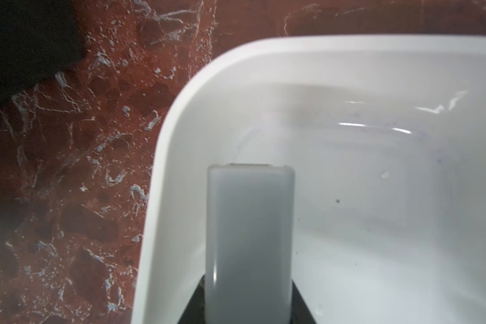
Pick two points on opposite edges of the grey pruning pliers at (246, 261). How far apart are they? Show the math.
Actual span ≈ 2.5 cm
Endpoints: (205, 260), (291, 263)
Span in the image = sqrt((291 - 205)^2 + (263 - 260)^2) = 86 px
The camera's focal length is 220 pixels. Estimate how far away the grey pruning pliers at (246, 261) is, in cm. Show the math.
Distance from the camera = focal length * actual span / span in the image = 220 * 2.5 / 86 = 6.4 cm
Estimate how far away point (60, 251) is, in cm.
17.5
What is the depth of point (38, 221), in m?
0.181
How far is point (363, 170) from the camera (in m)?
0.137
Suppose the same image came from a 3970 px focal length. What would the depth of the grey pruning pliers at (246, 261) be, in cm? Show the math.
Distance from the camera = focal length * actual span / span in the image = 3970 * 2.5 / 86 = 115.4 cm
